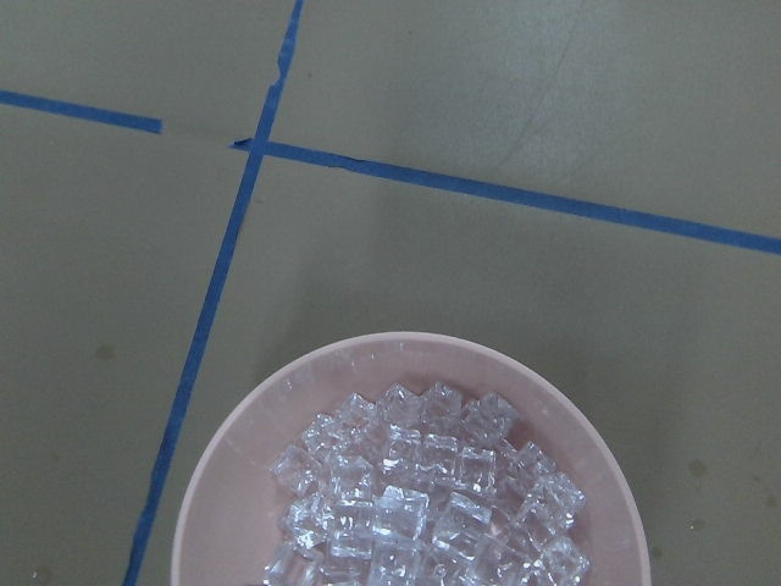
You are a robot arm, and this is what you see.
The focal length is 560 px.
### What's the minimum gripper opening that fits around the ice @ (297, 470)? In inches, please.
0.9 inches

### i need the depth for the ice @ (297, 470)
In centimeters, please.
30.6 centimeters

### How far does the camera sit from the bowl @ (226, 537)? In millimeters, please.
279 millimeters

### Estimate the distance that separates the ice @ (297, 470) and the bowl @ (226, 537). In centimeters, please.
4.8 centimeters

